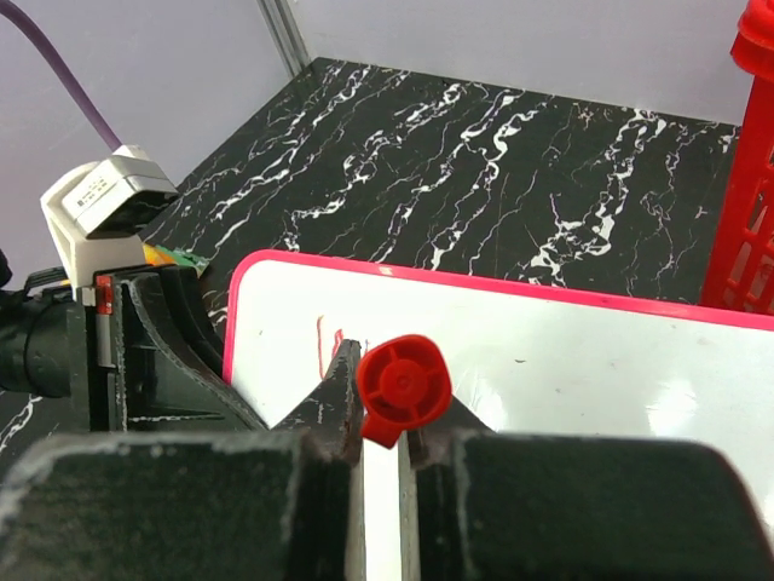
Say how far the red end cap at pixel x=404, y=384 is from the whiteboard at pixel x=547, y=360. Roughly is fine.
14 centimetres or so.
How about the red end cap at pixel x=404, y=384, does it exceed 3 centimetres across? (yes/no)
No.
Which of these is closer to the viewer: the whiteboard or the red end cap at pixel x=404, y=384?
The red end cap is nearer.
